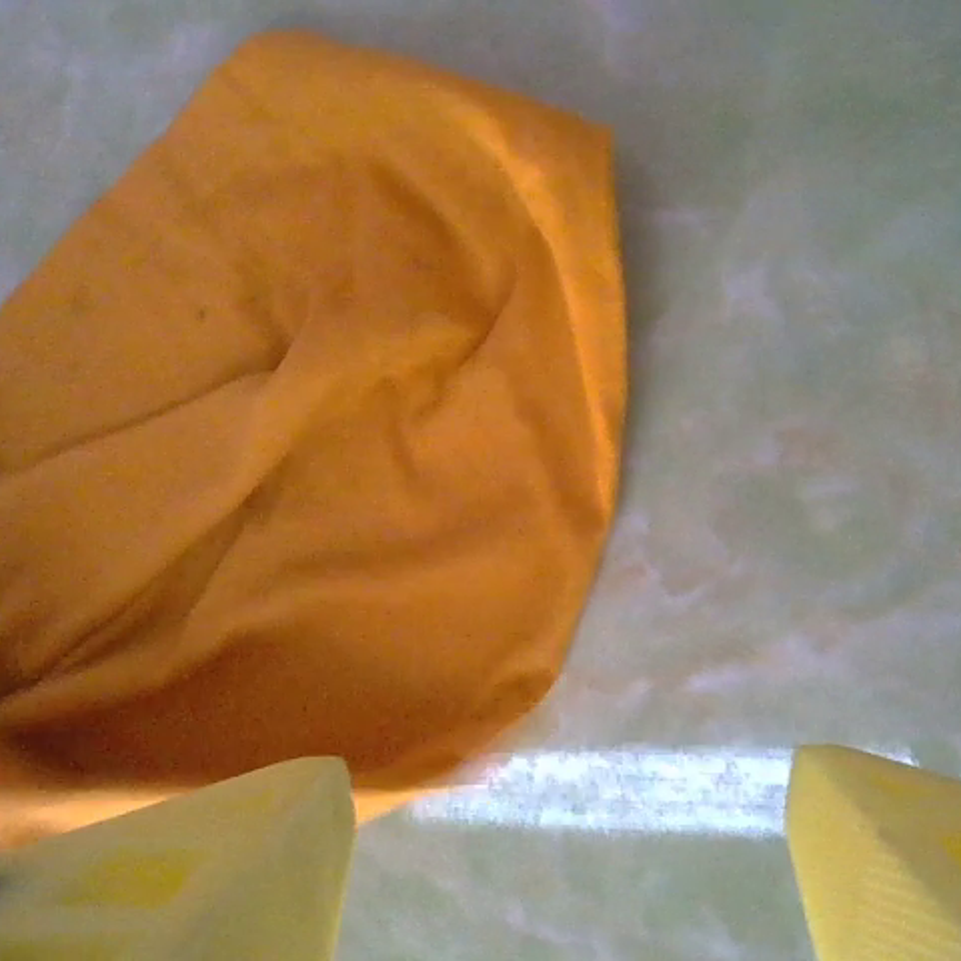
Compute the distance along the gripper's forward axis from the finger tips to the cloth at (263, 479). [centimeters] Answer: 13.7 cm.
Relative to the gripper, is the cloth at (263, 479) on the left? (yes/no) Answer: Yes.
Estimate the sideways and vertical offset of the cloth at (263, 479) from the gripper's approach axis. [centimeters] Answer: Left 8.7 cm and down 2.3 cm.
